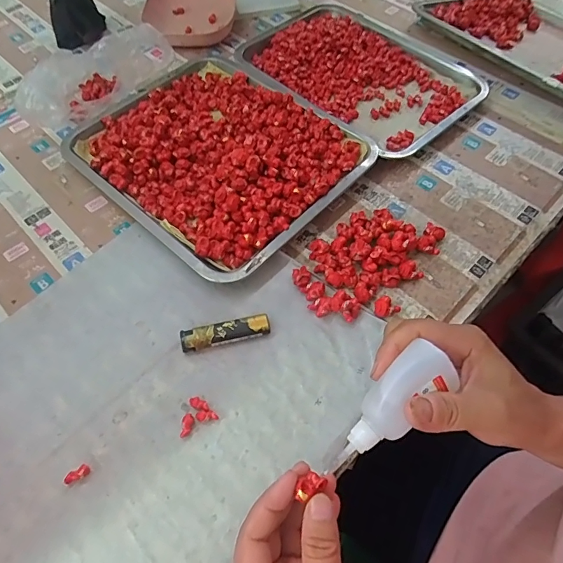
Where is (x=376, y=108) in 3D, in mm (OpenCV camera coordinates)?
(126, -228, 552)

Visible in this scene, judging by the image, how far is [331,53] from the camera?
0.581m

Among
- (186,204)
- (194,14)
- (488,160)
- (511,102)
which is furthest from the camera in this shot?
(194,14)

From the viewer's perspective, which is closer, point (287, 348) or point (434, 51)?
point (287, 348)

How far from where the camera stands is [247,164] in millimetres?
456

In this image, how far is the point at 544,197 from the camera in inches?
18.99

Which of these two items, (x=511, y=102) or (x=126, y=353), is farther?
(x=511, y=102)

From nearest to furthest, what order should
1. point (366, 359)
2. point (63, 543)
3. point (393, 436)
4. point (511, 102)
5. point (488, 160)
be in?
1. point (393, 436)
2. point (63, 543)
3. point (366, 359)
4. point (488, 160)
5. point (511, 102)

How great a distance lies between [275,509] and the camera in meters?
0.259

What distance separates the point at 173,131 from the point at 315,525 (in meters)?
0.423

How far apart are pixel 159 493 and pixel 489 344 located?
261mm

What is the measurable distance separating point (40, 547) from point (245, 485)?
0.487ft

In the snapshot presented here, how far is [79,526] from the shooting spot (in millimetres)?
308

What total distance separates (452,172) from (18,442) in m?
0.511

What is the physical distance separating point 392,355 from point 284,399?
0.122m

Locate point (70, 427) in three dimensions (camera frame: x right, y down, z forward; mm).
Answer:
(-171, 119, 344)

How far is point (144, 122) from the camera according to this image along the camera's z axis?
0.498 m

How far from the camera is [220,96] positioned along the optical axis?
55.2 centimetres

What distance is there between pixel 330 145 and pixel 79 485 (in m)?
0.415

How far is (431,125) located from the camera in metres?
0.533

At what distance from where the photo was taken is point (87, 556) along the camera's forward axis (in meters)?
0.298

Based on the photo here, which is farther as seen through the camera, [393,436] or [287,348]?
[287,348]

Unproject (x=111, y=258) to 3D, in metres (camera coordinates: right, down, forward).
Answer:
(-0.176, -0.024, 0.434)
